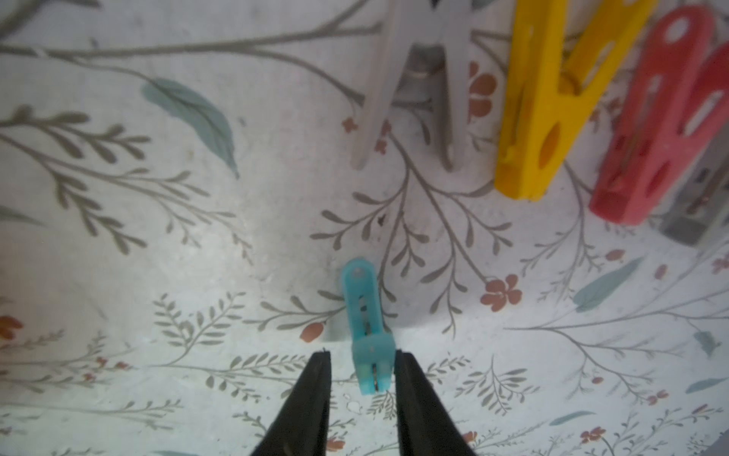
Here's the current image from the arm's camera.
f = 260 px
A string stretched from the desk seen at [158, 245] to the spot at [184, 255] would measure 8 millimetres.
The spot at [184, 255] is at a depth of 82 millimetres.
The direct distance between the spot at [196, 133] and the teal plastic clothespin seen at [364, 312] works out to 75 millimetres.
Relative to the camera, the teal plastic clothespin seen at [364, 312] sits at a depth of 96 millimetres.
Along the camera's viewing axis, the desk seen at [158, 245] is 79 millimetres out.
